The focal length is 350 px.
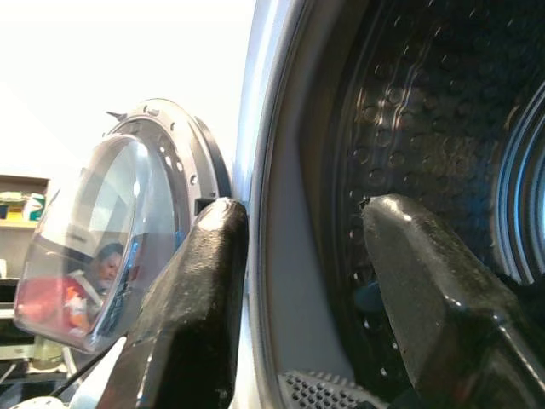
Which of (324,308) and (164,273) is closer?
(164,273)

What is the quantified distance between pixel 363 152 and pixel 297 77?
0.626 ft

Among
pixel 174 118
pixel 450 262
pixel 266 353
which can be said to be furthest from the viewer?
pixel 174 118

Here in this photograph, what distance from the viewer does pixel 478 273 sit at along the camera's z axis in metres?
0.062

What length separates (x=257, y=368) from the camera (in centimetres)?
29.9

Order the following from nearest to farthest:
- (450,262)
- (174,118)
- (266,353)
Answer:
(450,262) < (266,353) < (174,118)

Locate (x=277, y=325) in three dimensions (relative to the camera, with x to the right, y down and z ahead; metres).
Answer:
(0.006, 0.109, 0.307)

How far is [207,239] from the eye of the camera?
7.2 centimetres

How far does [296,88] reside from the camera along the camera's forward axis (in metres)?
0.296

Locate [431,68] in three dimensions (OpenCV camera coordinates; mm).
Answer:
(223, -187, 477)

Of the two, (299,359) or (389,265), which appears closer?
(389,265)

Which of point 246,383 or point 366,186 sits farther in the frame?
point 366,186

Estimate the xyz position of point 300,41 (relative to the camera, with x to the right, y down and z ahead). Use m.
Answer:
(0.022, -0.122, 0.260)

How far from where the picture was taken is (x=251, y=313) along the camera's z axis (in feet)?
1.039

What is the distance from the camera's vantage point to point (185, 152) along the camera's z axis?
15.72 inches

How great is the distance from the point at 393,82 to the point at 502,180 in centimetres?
27.3

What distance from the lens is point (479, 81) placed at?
50.7 centimetres

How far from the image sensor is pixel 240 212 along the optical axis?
0.090 m

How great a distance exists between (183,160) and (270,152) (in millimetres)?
127

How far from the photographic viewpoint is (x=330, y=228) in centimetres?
38.6

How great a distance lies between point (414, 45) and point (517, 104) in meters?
0.222

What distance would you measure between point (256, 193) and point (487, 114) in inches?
16.98

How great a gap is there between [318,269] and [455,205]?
1.059 ft
